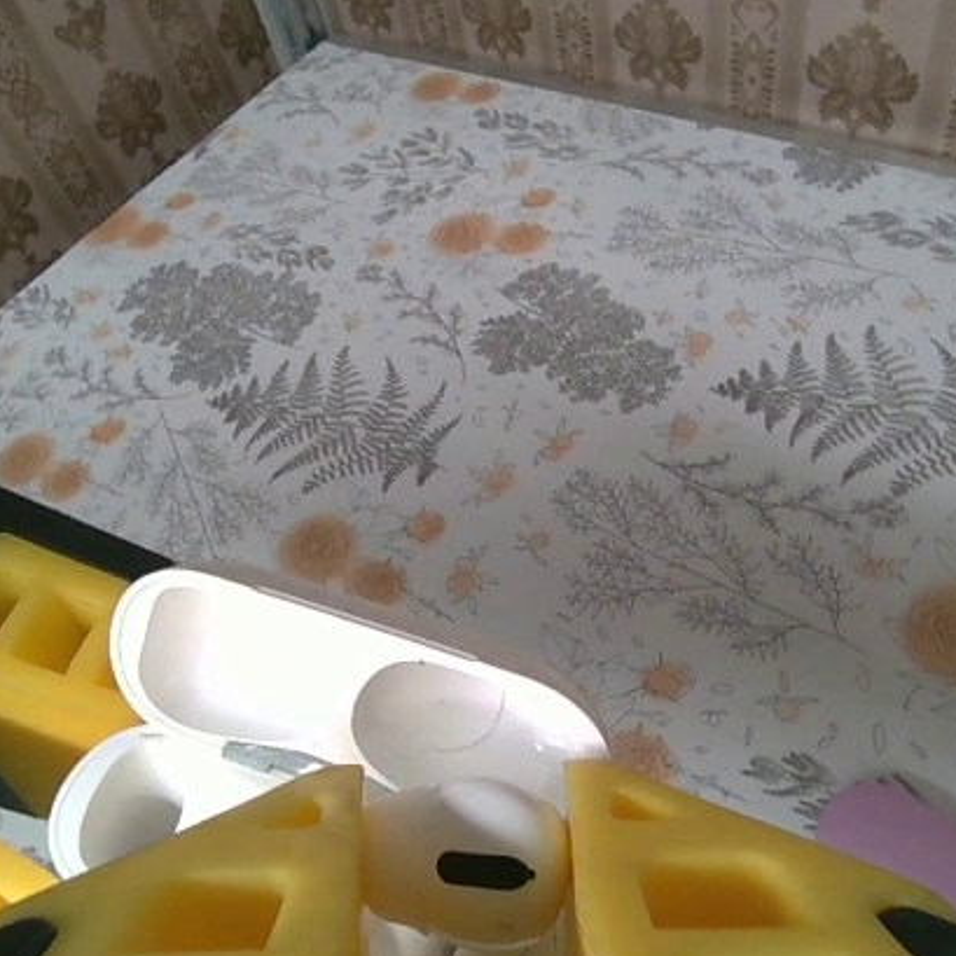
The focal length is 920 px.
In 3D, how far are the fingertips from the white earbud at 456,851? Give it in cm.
1.5 centimetres
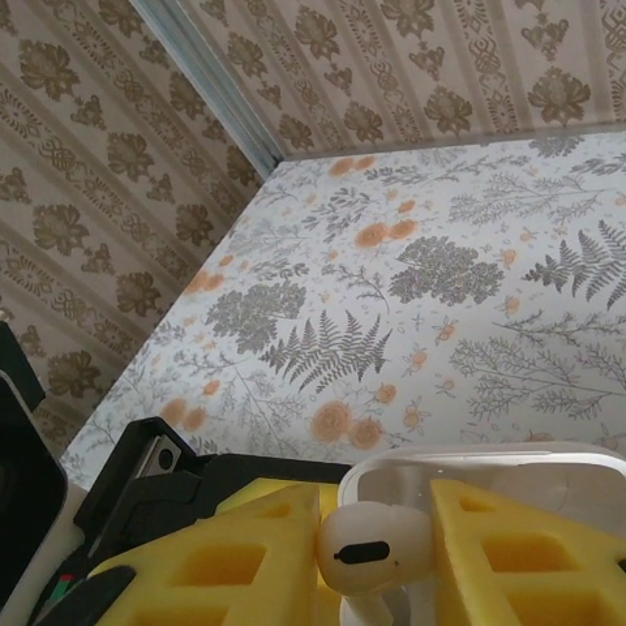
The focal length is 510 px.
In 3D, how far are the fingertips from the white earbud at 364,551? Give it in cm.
1.3 centimetres
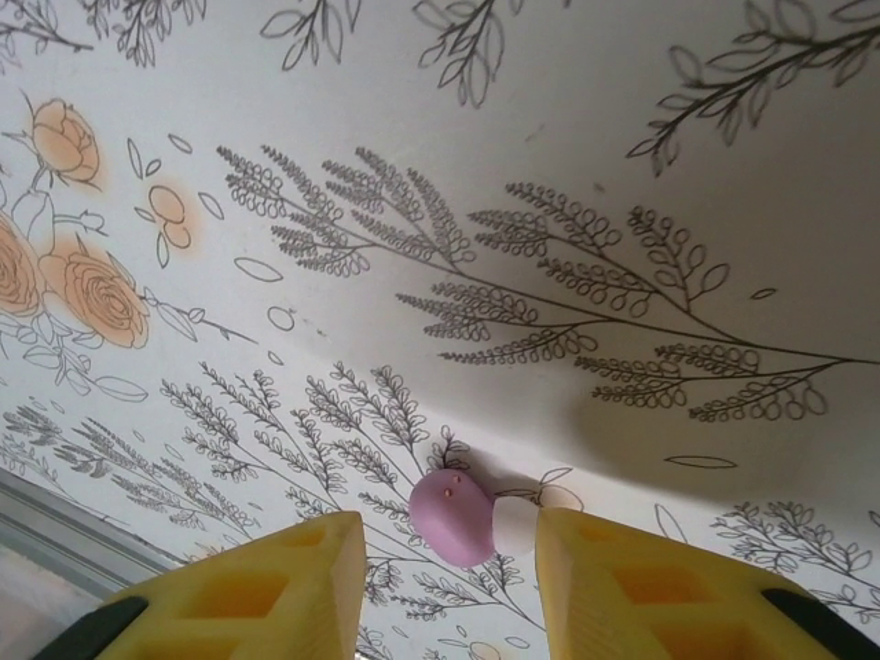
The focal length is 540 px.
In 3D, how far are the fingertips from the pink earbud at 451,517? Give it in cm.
1.3 centimetres
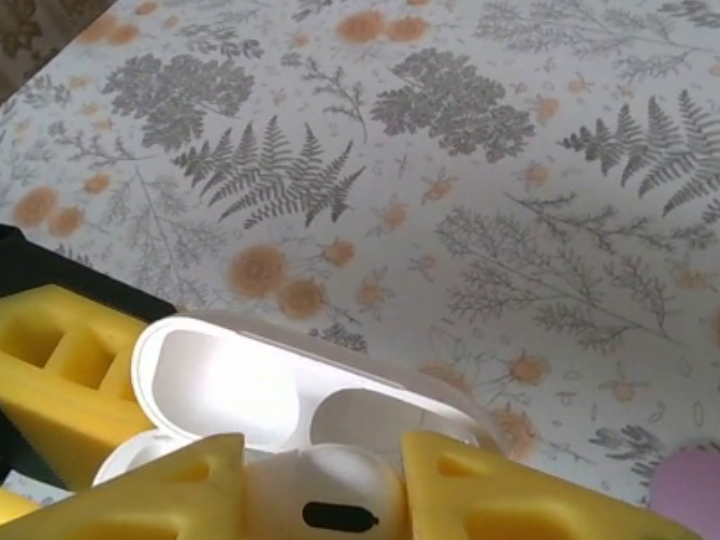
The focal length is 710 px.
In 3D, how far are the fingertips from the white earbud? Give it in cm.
1.6 centimetres
